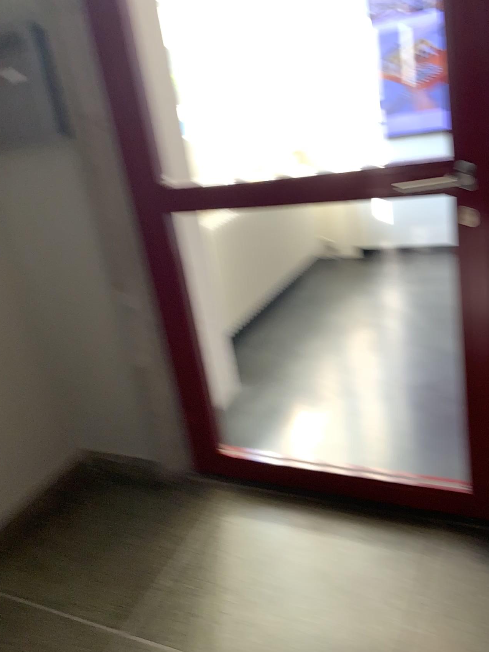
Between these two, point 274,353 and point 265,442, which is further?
point 274,353

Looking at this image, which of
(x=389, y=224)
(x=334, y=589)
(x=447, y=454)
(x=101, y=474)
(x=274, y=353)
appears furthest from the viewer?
(x=389, y=224)

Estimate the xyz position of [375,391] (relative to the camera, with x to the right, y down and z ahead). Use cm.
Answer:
(57, 29, 272)

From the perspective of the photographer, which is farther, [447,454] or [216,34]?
[216,34]

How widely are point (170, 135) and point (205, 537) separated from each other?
1.56 meters

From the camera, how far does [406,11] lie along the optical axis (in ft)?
12.3

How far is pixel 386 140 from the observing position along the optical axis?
4.12 metres

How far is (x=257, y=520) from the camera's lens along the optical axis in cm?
207

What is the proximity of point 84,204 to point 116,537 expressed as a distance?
1.13 metres

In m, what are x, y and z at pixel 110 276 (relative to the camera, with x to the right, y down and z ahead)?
(-0.45, -0.17, 2.07)

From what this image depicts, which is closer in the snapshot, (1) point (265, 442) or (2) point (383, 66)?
(1) point (265, 442)

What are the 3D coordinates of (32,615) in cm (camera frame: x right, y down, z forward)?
(-63, 86, 183)

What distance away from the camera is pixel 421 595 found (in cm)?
168

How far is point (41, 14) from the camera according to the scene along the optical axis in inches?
69.4

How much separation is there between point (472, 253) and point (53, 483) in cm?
178

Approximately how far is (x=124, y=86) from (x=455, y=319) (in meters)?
1.18

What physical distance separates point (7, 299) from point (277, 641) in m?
1.44

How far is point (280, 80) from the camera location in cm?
428

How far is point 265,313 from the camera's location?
374cm

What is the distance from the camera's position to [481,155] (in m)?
1.47

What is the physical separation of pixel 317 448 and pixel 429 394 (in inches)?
22.9

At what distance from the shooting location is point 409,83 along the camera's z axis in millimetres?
3902

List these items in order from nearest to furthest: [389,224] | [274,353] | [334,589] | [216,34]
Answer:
[334,589] → [274,353] → [216,34] → [389,224]
